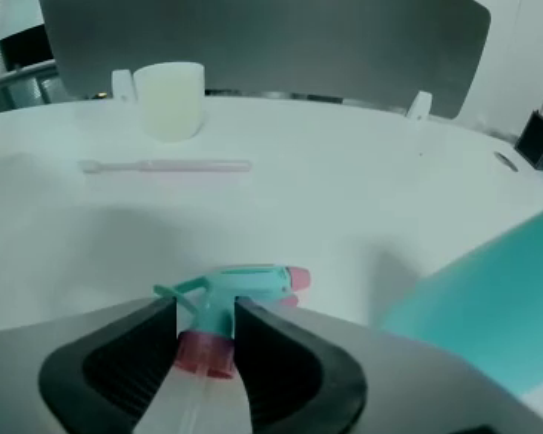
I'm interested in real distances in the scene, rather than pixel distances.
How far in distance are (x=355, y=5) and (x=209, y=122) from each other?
0.278 m

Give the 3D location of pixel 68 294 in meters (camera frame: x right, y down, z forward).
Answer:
(-0.127, 0.056, 0.106)

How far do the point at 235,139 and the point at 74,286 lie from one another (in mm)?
216

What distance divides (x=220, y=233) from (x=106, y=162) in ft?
0.516

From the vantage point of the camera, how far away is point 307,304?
0.461ft

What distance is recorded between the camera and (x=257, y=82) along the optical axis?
326 millimetres

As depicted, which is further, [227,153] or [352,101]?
[352,101]

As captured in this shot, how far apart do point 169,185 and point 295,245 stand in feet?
0.389

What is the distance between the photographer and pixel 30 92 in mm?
719

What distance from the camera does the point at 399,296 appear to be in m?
0.154

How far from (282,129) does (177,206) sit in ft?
0.589

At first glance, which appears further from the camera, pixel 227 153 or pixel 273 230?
pixel 227 153

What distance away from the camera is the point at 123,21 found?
0.679 feet

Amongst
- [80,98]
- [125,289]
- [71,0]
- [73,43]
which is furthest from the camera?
[80,98]

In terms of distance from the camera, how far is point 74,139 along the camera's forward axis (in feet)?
0.691

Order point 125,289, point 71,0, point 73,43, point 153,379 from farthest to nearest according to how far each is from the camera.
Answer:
point 73,43
point 71,0
point 125,289
point 153,379

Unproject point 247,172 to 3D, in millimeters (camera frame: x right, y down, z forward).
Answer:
(-22, -42, 212)

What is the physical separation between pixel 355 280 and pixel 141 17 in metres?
0.405

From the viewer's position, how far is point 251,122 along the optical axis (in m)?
0.286

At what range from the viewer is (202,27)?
0.245 meters

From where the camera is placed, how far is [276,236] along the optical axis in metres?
0.170

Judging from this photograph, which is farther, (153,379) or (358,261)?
(358,261)

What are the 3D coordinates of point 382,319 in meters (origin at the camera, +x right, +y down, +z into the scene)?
(0.073, 0.065, 0.142)
